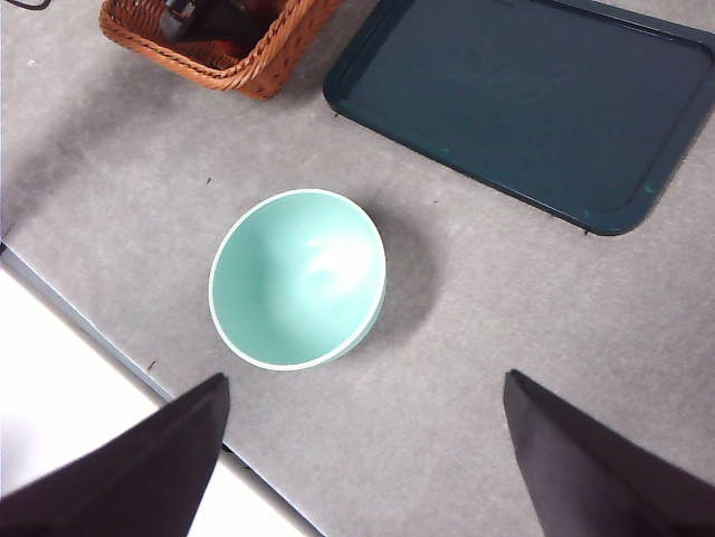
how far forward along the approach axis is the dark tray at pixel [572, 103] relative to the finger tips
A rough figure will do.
0.27 meters

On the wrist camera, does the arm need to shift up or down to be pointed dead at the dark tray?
up

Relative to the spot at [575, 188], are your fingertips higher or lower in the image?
lower

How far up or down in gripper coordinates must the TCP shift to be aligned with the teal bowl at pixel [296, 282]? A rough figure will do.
0.07 meters down

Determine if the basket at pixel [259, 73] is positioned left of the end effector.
yes

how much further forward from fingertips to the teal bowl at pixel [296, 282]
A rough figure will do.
0.24 meters

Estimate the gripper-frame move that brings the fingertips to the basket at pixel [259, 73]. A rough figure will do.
0.08 meters left, 0.07 meters up and 0.31 meters forward

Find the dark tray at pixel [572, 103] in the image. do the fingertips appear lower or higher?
lower

